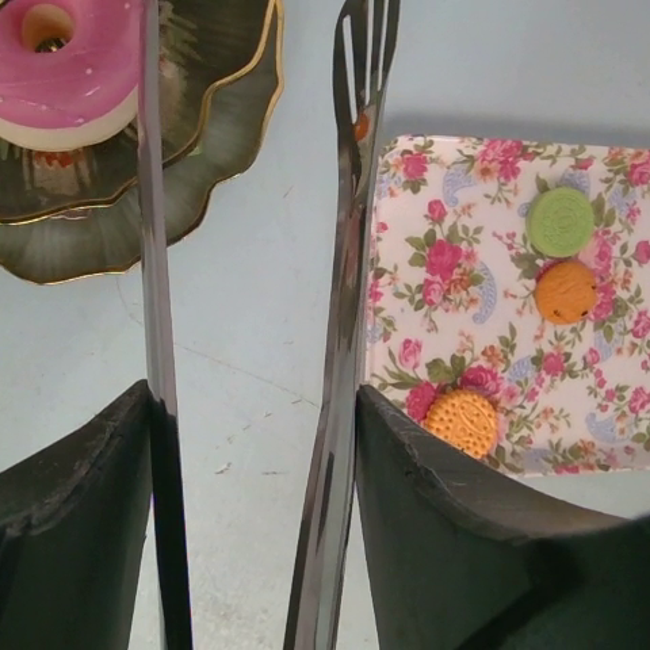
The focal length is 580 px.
If each object's y is its pixel distance from the top edge of the image, which is nearer zero, the green macaron near 559,220 or the pink donut cake? Answer in JSON.
Answer: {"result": "the pink donut cake"}
With the camera held level facing north, which way from centre lies the orange biscuit, east or west? Answer in JSON.
Answer: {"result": "east"}
Sweeping a vertical line from the image's left edge toward its right, would it reach the orange biscuit before the green macaron near 559,220? Answer in JSON.
Answer: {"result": "yes"}
A person stands across from the camera looking straight at it. To that person, is the orange macaron near 566,290 on the right or left side of the pink donut cake? Answer in JSON.
Answer: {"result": "left"}
If a torch held at the camera lights two identical objects, which ends up lit more strongly, the orange macaron near 566,290 or the pink donut cake? Answer in JSON.
Answer: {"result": "the pink donut cake"}
Measuring distance in pixels from the image's bottom edge, which of the green macaron near 559,220 or the orange biscuit is closer? Answer in JSON.
Answer: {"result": "the orange biscuit"}
